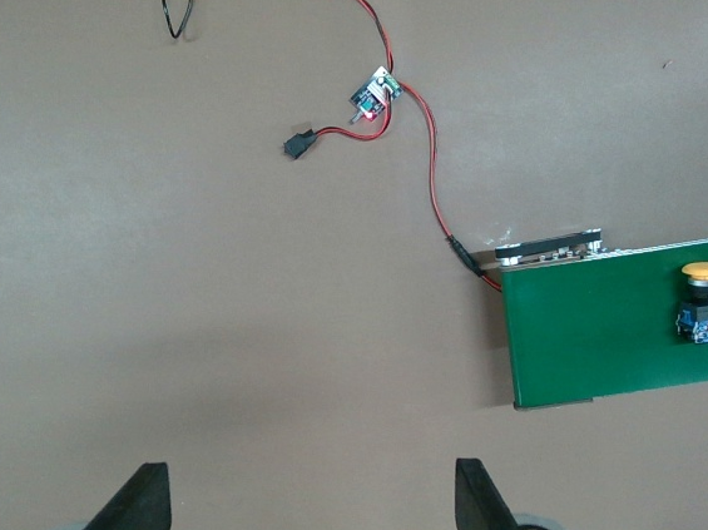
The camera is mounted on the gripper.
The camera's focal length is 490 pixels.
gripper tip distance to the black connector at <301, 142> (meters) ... 0.445
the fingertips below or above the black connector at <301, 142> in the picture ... below
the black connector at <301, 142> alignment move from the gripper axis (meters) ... left: 0.041 and up: 0.193
